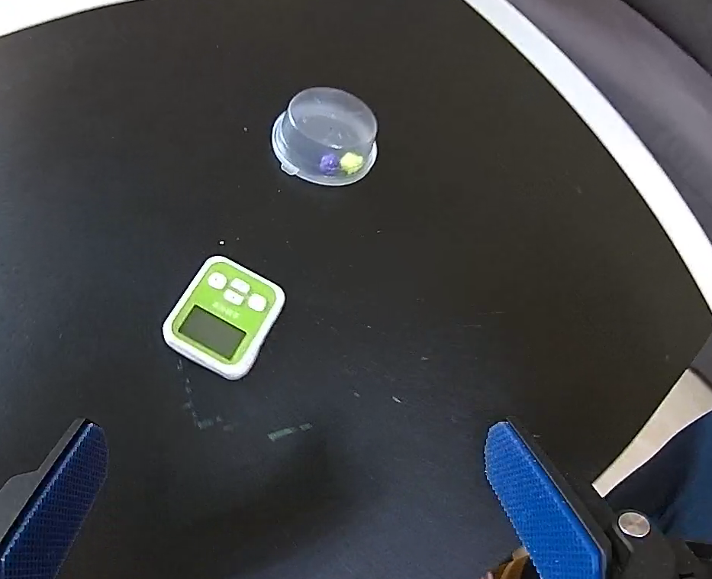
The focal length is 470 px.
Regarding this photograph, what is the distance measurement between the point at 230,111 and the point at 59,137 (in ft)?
0.336

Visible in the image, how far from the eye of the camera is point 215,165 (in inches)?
9.29

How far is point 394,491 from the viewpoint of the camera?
0.613ft

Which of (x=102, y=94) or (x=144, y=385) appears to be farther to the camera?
(x=102, y=94)

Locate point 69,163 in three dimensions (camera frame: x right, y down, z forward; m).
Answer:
(-0.151, -0.069, 0.211)

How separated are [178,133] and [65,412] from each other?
162 mm

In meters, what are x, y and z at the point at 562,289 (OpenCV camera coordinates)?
(0.128, -0.001, 0.270)

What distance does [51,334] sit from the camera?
6.72 inches

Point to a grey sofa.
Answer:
(674, 9)

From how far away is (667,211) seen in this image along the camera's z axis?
36.4cm

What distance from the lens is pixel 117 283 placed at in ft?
0.626

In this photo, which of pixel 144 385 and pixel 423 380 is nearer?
pixel 144 385

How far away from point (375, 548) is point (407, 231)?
0.160 meters

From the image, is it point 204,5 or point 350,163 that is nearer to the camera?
point 350,163

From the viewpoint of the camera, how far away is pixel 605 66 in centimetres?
52.6

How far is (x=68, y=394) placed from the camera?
163mm

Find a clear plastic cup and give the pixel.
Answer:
[327,147]

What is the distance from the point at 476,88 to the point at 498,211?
12.8cm

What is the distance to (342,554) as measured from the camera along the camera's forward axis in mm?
168
